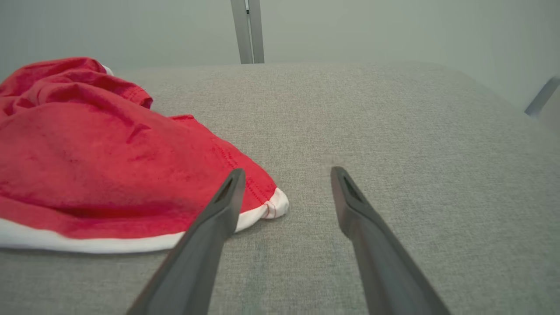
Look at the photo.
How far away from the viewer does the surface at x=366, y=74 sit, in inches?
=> The surface at x=366, y=74 sits about 12.9 inches away.
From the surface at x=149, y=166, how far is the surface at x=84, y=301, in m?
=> Estimated: 0.087 metres.
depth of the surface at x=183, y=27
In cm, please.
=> Estimated at 60.0 centimetres.
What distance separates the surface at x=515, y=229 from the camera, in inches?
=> Around 5.5 inches.
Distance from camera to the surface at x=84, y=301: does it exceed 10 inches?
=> no
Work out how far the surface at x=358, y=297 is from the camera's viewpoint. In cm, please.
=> Its depth is about 11.9 centimetres.
